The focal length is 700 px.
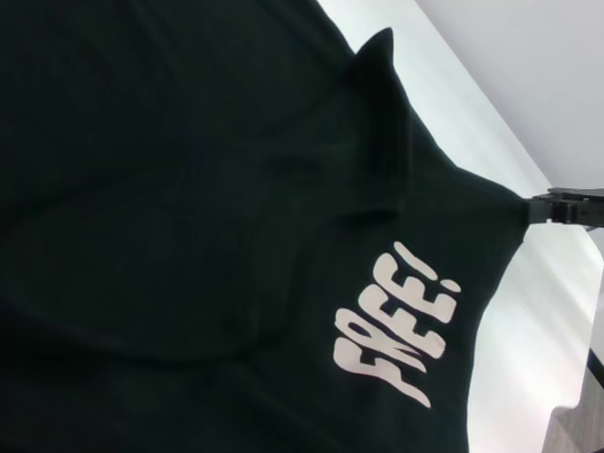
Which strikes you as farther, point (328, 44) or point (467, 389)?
point (328, 44)

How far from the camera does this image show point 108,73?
13.77 inches

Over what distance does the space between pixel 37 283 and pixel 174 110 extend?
142 millimetres

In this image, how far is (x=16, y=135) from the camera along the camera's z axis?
29.0 cm

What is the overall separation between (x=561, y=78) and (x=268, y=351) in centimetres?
67.0

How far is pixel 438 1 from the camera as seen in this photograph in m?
0.892

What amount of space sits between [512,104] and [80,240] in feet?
2.361

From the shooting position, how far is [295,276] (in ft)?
1.215

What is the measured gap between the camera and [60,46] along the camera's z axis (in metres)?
0.335

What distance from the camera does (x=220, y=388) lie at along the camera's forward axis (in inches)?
11.50

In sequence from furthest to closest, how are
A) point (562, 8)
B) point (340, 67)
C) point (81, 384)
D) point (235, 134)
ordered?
point (562, 8) > point (340, 67) > point (235, 134) > point (81, 384)

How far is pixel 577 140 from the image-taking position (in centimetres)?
87.0

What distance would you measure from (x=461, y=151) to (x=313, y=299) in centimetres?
37.0

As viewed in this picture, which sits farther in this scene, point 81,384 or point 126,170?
point 126,170

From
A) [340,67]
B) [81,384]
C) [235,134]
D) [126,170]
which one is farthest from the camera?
[340,67]

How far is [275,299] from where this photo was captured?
0.345 m

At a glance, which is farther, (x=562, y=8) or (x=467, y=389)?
(x=562, y=8)

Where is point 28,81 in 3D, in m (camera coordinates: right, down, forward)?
(-0.121, -0.064, 0.310)

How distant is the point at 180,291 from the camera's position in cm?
30.7

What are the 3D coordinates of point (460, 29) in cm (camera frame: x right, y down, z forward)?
(20.0, -25.0, 89.1)

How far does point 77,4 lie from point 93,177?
108 millimetres

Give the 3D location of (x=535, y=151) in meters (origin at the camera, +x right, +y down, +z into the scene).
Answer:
(0.297, -0.095, 0.893)

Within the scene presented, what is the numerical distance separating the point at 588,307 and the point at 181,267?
1.692ft
